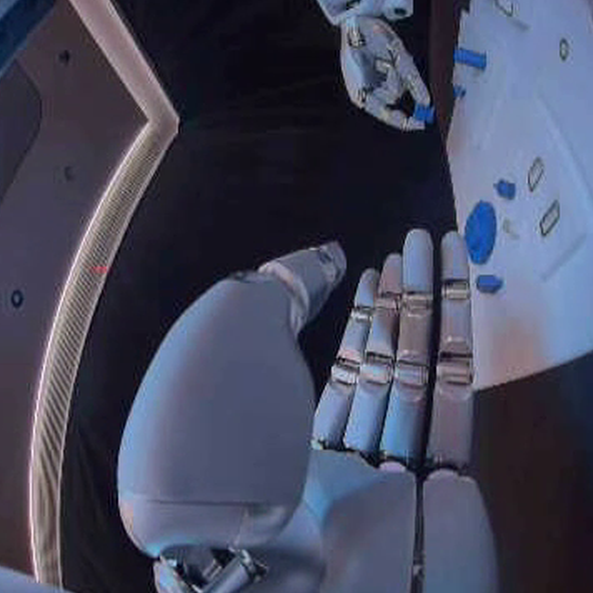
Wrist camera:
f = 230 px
[request] I'd like to know the distance between the point at [110, 320] and the point at [160, 284]. (in centimeters) Leave out the unit.
[reply] 37.4
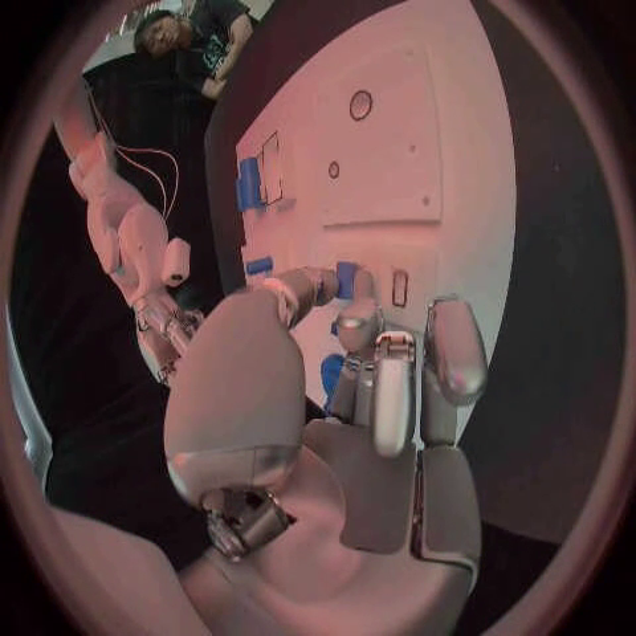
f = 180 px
[request] I'd like to know the distance between the point at [367, 232] and the point at [305, 175]. (in centimeters) Leave out the unit.
[reply] 9.6
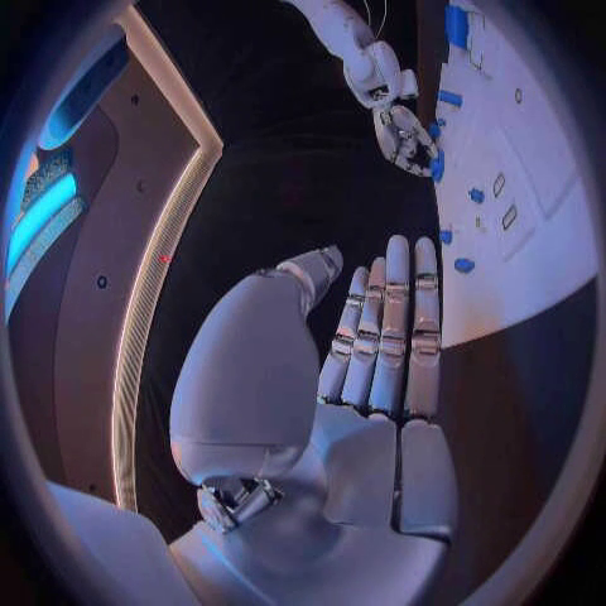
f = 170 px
[request] I'd like to know the distance between the point at [188, 222] and the point at [237, 240]. (in centimeters) Leave out the unit.
[reply] 67.7
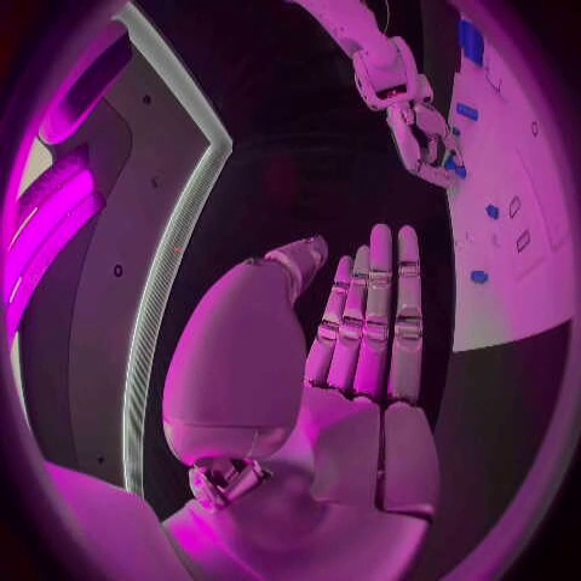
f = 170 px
[request] I'd like to know the distance between the point at [154, 333] and the point at [172, 167]. (in centimeters) Leave out the unit.
[reply] 94.9
